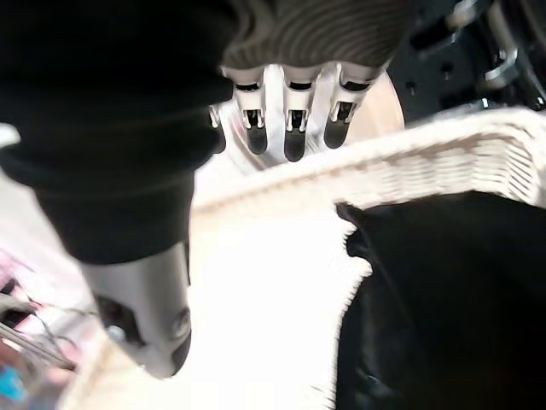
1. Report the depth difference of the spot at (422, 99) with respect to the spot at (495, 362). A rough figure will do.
17 cm
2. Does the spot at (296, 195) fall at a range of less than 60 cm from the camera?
Yep
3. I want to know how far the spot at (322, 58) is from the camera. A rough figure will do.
7 cm
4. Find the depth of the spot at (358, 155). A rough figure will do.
22 cm
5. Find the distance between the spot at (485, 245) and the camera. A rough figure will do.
10 cm
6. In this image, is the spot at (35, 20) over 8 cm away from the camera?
Nope
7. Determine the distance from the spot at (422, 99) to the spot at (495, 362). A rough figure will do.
26 cm
